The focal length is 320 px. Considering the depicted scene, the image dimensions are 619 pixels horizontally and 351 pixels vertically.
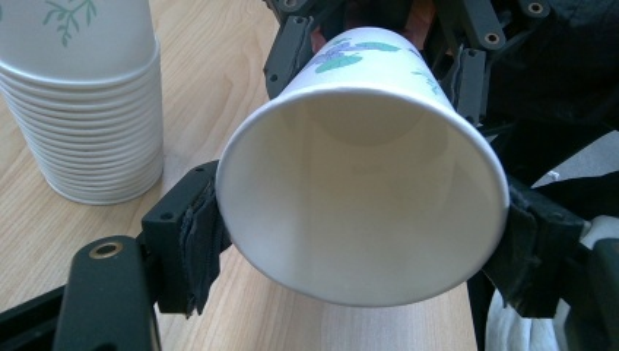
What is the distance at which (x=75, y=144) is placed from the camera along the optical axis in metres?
0.16

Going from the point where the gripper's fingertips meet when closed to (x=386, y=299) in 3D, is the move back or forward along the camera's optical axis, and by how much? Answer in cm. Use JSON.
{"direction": "back", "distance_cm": 2.2}

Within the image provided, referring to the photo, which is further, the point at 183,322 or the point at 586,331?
the point at 183,322

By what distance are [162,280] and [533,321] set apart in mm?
275

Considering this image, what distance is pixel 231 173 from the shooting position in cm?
8.1

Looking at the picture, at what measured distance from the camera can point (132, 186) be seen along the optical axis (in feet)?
0.67

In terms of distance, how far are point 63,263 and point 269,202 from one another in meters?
0.15

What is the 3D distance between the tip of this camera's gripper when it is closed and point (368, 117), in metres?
0.03

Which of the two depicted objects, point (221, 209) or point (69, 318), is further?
point (221, 209)

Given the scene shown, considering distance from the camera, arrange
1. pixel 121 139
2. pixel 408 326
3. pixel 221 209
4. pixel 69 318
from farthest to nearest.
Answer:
pixel 408 326 → pixel 121 139 → pixel 221 209 → pixel 69 318

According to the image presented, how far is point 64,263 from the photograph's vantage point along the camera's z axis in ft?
0.58

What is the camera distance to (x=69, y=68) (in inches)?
5.16

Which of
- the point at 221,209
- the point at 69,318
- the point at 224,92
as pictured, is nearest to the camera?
the point at 69,318

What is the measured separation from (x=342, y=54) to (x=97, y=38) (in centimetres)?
11.0

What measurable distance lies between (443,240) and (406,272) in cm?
1.4

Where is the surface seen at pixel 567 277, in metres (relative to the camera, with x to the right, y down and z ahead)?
(0.056, 0.022, 0.068)

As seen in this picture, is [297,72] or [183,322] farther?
[183,322]

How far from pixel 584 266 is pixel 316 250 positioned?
0.06 metres

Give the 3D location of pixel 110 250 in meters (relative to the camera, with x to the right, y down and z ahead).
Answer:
(-0.042, 0.016, 0.067)

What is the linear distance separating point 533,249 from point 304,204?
6.2cm

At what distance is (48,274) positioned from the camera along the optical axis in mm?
171

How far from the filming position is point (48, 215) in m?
0.19

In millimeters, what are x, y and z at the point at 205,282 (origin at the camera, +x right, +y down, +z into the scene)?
(-27, 28, 81)

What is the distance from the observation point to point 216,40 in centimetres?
35.8

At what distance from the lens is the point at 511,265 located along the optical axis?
0.07 m

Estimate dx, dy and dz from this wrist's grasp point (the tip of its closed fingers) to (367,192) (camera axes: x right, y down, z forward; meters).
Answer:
(0.011, 0.004, 0.001)

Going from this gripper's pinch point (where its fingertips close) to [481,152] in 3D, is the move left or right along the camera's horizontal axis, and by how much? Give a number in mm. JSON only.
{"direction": "right", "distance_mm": 27}
